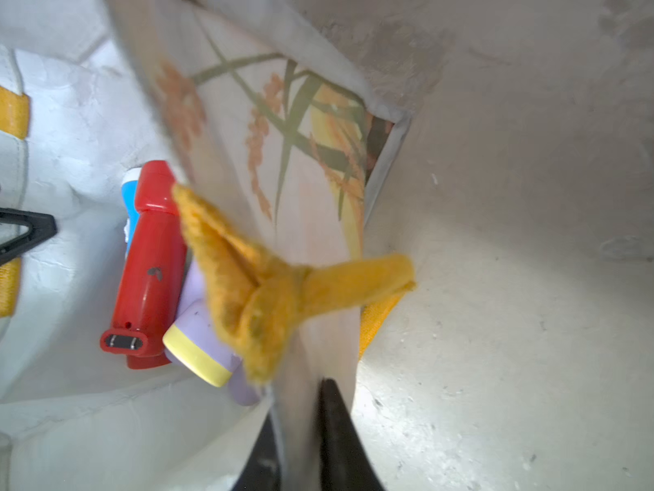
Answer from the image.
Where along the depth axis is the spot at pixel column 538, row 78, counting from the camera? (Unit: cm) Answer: roughly 20.4 centimetres
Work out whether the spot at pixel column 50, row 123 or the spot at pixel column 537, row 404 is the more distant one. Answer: the spot at pixel column 537, row 404
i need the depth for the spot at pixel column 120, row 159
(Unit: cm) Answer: roughly 19.5 centimetres
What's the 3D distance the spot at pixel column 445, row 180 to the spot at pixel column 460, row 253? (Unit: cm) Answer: roughly 5.4 centimetres
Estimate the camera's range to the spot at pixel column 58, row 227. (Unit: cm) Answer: roughly 19.9 centimetres
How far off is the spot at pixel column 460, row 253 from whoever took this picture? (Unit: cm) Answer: roughly 21.3 centimetres
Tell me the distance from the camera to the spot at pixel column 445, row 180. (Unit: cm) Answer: roughly 22.2 centimetres
